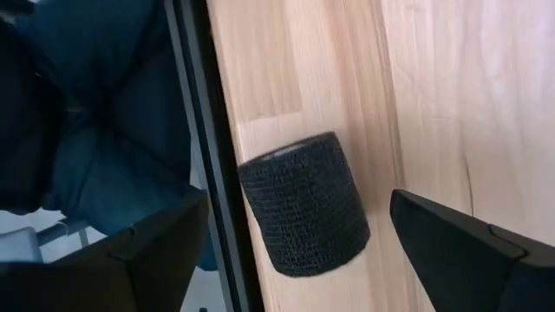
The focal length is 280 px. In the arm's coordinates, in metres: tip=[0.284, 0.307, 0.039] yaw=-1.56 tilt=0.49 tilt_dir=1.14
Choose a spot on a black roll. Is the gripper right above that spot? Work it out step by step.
Black roll: at (297, 182)
Where the gripper would land: (303, 203)
Error right in the picture ~ -0.002 m
Error up in the picture ~ 0.009 m
Picture right, in the arm's axes = (cos(yaw), sin(yaw)) = (cos(-1.56), sin(-1.56)) = (0.011, -1.000)
Picture up, in the arm's axes = (-sin(yaw), cos(yaw)) = (1.000, 0.011)
Move = error right * picture right + error up * picture up = -0.002 * (0.011, -1.000) + 0.009 * (1.000, 0.011) = (0.009, 0.002) m
New position = tip + move = (0.284, 0.307) + (0.009, 0.002) = (0.293, 0.309) m
Distance to move = sqrt(0.009**2 + 0.002**2) = 0.009 m
Lined up (within 0.02 m)? 0.009 < 0.02, so yes
